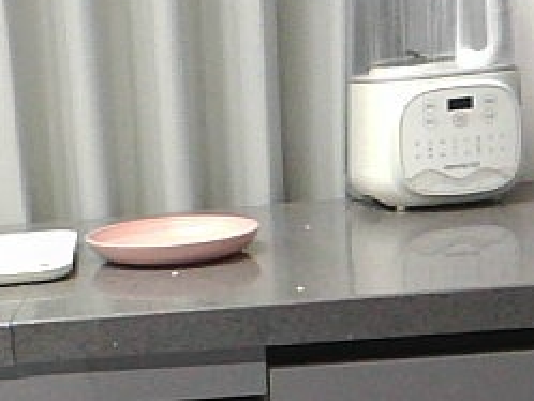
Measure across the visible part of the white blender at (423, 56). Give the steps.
Physical span: about 21.9 cm
Edge pixels: (352, 56), (511, 56)
Span in the image = 511 - 352 = 159 px
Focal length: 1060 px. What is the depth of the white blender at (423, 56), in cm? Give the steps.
Depth = focal length * physical span / span in the image = 1060 * 21.9 / 159 = 146.0 cm
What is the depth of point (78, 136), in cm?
154.0
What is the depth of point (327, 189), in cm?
158.1
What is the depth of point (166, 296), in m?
1.000
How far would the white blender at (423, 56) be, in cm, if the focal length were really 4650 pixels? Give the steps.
Depth = focal length * physical span / span in the image = 4650 * 21.9 / 159 = 640.5 cm
